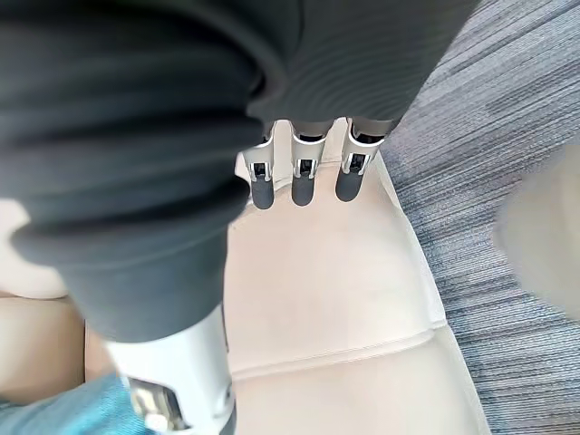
Taking depth into account, pixel x=212, y=389 and pixel x=424, y=62 are 106 mm apart.
Seen from the camera, pixel x=497, y=318 lies further off than pixel x=263, y=33 by about 443 mm.
Ranking pixel x=476, y=114 and pixel x=212, y=389 by depth, the farther comes out as pixel x=476, y=114.
